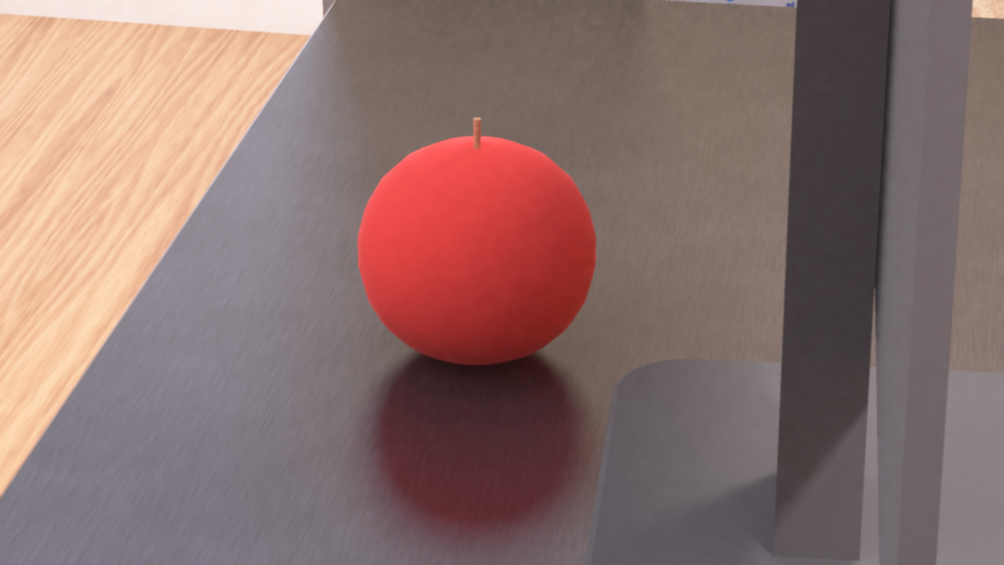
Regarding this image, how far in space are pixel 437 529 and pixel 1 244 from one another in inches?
96.92

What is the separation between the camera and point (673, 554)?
926 mm

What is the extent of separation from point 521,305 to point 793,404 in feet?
0.500

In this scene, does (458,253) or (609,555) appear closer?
(609,555)

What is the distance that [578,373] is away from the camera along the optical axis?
1064mm

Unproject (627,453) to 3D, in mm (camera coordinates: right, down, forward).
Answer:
(39, 53, 987)

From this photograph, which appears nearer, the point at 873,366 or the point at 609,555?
the point at 609,555

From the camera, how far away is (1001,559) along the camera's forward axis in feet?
3.031

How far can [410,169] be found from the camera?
1.048m

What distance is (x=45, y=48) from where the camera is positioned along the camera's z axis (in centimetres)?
395.0

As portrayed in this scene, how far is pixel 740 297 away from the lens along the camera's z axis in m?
1.124

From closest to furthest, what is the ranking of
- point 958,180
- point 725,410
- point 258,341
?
point 958,180, point 725,410, point 258,341

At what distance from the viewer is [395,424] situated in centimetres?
102.8

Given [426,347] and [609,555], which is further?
[426,347]

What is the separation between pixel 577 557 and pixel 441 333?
0.122 meters

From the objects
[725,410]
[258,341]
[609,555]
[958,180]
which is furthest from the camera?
[258,341]

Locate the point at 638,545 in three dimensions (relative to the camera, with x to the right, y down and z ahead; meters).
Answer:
(0.040, 0.077, 0.931)

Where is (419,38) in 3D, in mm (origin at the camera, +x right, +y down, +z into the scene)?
(-36, -106, 1383)

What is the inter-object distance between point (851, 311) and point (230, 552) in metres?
0.200

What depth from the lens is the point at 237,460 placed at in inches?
39.53

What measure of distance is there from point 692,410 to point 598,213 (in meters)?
0.195

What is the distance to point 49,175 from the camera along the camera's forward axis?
3552 millimetres

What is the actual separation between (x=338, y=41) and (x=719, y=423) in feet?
1.387
